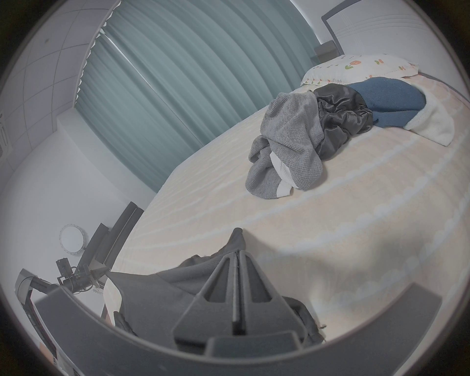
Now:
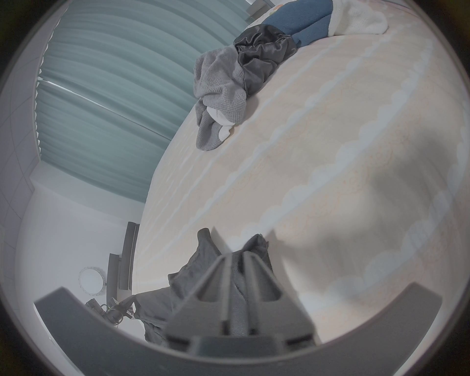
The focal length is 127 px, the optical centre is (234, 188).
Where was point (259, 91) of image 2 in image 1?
[329, 160]
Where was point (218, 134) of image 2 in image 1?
[276, 188]
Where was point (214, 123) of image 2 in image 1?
[270, 169]
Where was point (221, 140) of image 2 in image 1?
[277, 196]
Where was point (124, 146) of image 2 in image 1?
[156, 132]
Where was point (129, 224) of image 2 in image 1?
[130, 204]
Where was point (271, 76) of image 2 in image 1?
[343, 147]
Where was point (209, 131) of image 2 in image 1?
[263, 175]
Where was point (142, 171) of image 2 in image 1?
[163, 161]
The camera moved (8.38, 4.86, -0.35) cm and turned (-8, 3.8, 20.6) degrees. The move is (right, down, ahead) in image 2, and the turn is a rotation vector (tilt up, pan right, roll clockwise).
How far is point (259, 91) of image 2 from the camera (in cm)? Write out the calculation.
In image 1: (329, 160)
Lens distortion: too large to triangulate
Depth ≈ 20.9 cm
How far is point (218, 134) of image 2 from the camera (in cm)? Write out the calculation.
In image 1: (276, 188)
Lens distortion: small
Corrected for the turn = (276, 188) rotated by (8, -3.8, -20.6) degrees = (262, 157)
Disparity in x = 262 − 218 = 44 px
Pixels from centre = 262 − 234 = 28 px
Depth = (focal length × move right − pixels from centre × move ahead) ÷ disparity = (127 × 8.38 − 28 × (-0.35)) ÷ 44 = (1064.26 − (-9.8)) ÷ 44 = 1074.06 ÷ 44 = 24.4 cm
